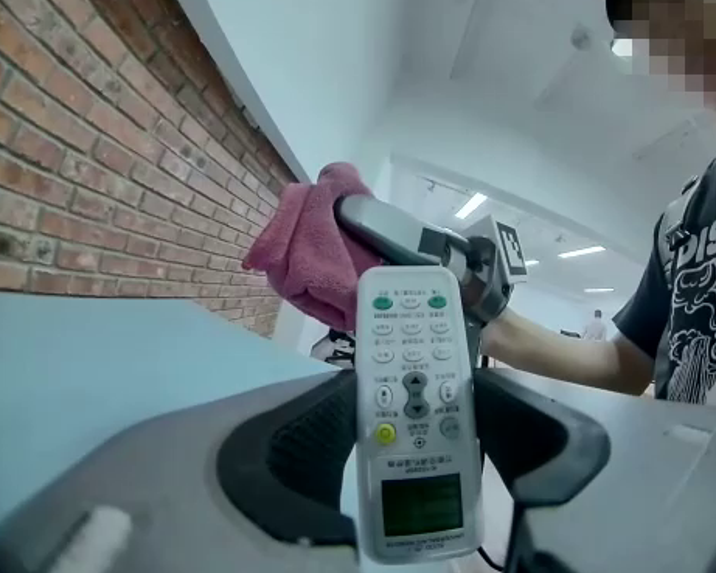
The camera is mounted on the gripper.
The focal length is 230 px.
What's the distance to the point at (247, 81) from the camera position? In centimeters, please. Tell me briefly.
About 49.8 cm.
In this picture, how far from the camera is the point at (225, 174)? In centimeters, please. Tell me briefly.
Approximately 76.6 cm.
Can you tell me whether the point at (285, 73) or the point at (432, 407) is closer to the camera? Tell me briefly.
The point at (432, 407) is closer to the camera.
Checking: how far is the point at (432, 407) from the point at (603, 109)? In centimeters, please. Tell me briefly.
Around 305.4 cm.
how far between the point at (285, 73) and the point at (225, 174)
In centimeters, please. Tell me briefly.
Roughly 40.1 cm.
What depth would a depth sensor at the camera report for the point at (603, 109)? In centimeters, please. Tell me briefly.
I'd say 106.7 cm.
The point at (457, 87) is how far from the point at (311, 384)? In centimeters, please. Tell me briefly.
Straight line: 268.3 cm.
